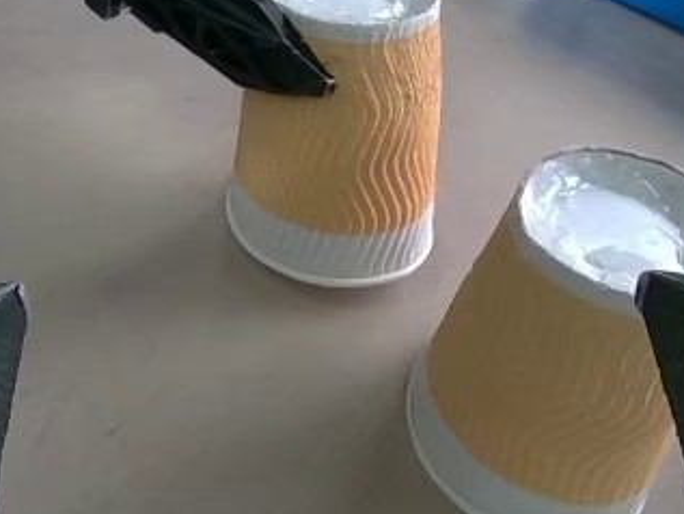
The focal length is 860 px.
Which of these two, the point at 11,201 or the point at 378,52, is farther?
the point at 11,201

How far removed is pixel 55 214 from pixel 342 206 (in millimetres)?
105

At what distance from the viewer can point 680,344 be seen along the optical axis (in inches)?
3.89

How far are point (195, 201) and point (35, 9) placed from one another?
0.150 m

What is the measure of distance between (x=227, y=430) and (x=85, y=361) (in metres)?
0.049

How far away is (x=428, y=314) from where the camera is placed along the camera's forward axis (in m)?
0.281

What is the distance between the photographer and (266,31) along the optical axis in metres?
0.233

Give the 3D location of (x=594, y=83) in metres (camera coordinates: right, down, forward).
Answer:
(0.115, -0.080, 0.400)

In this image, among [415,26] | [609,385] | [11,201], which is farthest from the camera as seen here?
[11,201]

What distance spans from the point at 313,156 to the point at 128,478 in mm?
105

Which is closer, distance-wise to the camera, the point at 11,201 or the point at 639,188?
the point at 639,188

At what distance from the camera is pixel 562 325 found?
207mm

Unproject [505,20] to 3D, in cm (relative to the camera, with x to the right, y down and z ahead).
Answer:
(8.2, -11.9, 43.2)

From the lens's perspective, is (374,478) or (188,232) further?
(188,232)

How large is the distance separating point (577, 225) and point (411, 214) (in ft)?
0.256

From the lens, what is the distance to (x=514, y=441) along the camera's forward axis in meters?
0.226

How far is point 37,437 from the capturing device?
231 millimetres

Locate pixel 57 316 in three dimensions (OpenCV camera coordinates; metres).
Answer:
(-0.089, 0.019, 0.261)

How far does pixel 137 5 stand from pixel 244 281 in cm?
9.6

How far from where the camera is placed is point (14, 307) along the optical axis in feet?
0.307

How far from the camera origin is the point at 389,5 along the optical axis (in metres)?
0.243

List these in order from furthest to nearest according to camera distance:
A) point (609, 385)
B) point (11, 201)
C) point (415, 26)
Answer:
point (11, 201) → point (415, 26) → point (609, 385)

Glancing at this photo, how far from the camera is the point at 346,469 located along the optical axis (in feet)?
0.781
